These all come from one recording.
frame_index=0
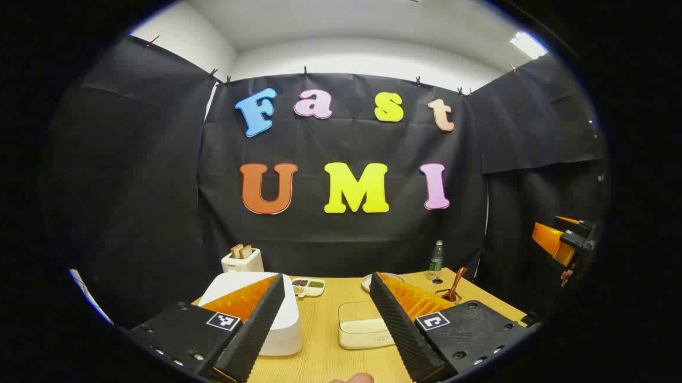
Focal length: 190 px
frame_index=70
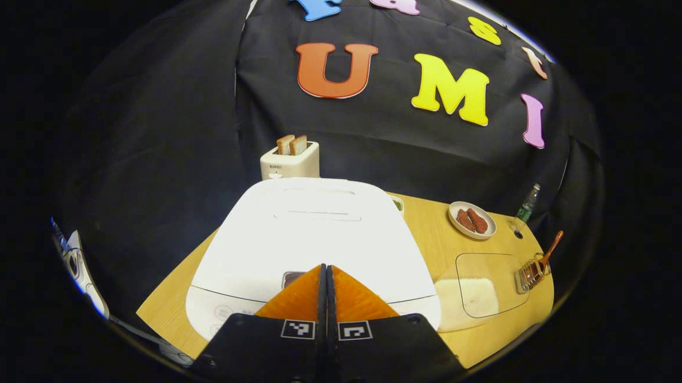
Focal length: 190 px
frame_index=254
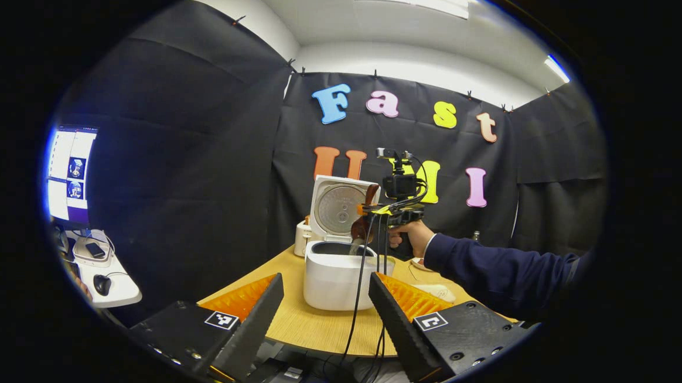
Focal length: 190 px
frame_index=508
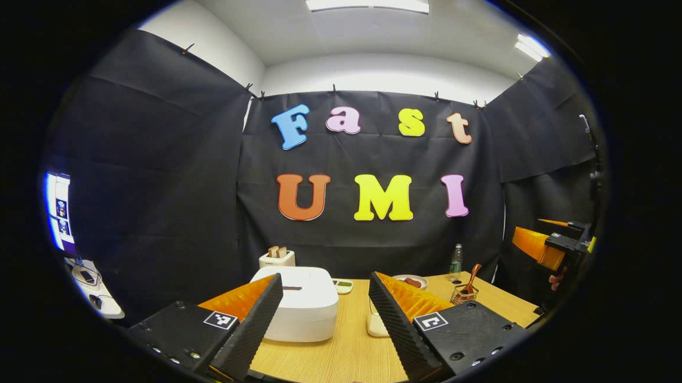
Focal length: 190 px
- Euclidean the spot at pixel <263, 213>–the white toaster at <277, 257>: 37.0 centimeters.
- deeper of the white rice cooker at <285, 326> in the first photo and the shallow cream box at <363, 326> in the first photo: The shallow cream box.
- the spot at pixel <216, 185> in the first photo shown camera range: 85.3 centimeters.
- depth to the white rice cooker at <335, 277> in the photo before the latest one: 36.2 centimeters.
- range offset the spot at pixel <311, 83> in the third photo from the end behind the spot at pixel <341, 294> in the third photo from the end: 48.2 centimeters.
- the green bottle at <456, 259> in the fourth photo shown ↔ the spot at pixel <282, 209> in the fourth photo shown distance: 96.9 centimeters.
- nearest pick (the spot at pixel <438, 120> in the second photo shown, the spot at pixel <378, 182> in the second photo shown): The spot at pixel <438, 120> in the second photo shown.
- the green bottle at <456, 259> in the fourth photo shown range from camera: 70.2 centimeters.
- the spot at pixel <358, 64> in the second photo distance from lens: 53.1 centimeters.
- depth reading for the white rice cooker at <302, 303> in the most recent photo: 32.1 centimeters.
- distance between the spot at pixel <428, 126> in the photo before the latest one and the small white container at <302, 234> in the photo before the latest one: 106.2 centimeters.
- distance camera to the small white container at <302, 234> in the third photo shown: 74.8 centimeters.
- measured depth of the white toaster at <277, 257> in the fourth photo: 74.0 centimeters.
